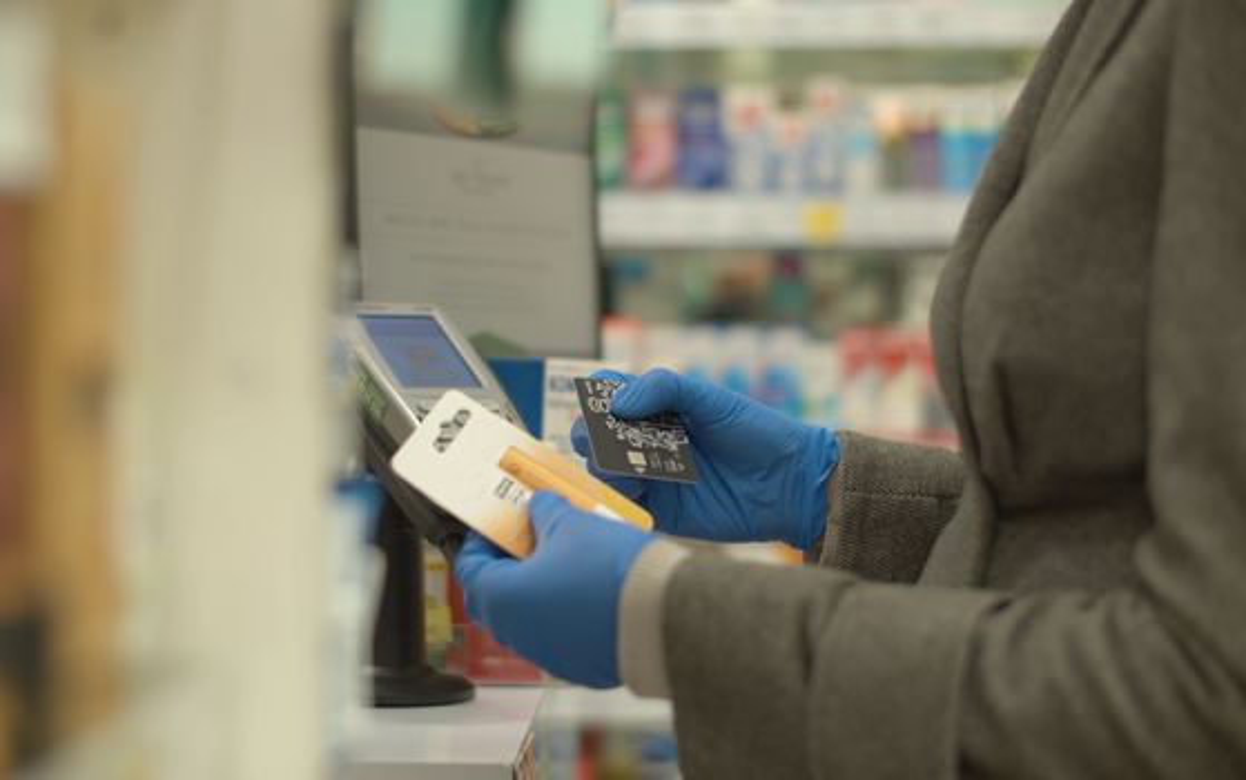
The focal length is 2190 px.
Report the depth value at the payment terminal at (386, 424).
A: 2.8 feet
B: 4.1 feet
B
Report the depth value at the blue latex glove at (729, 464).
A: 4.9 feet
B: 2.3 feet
A
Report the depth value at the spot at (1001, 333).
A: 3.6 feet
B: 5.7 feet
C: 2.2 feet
A
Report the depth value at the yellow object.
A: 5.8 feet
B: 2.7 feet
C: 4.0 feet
C
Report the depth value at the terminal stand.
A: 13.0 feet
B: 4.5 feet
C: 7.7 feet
B
